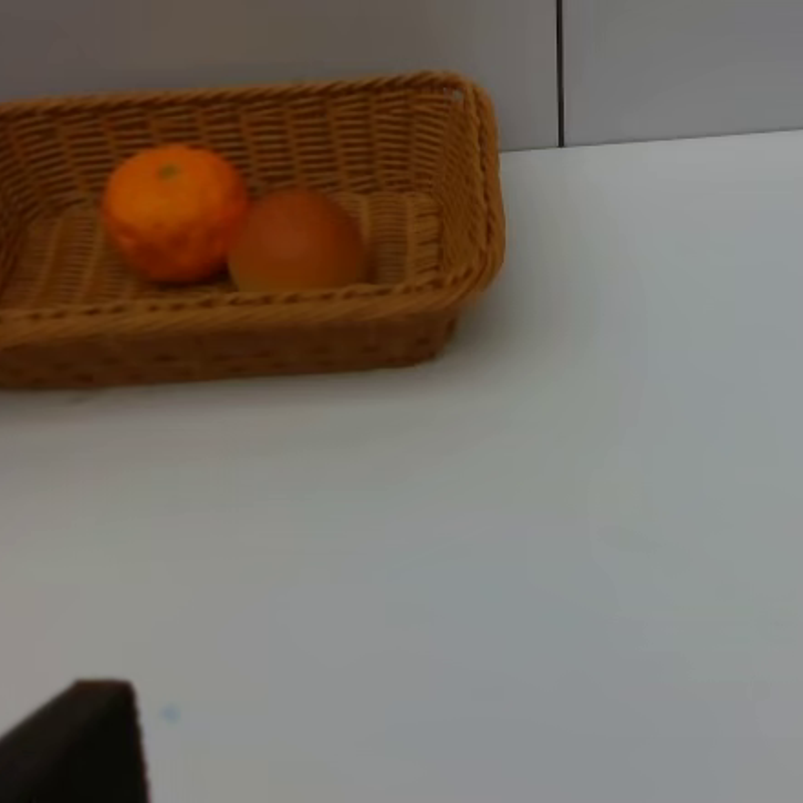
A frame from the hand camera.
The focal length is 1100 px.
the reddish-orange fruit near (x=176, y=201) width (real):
3 inches
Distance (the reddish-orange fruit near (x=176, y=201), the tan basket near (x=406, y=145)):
6 inches
